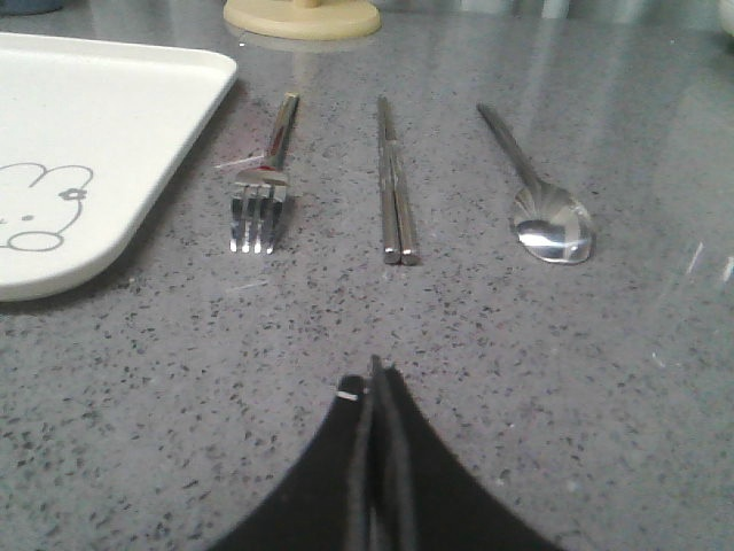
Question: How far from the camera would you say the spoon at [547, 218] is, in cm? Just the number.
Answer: 26.9

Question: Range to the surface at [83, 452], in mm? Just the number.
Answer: 152

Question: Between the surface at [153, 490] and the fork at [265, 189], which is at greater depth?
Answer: fork at [265, 189]

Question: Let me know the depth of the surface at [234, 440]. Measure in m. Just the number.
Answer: 0.158

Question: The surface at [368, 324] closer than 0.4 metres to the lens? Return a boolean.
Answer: True

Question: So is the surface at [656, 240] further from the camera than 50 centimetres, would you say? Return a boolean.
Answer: False

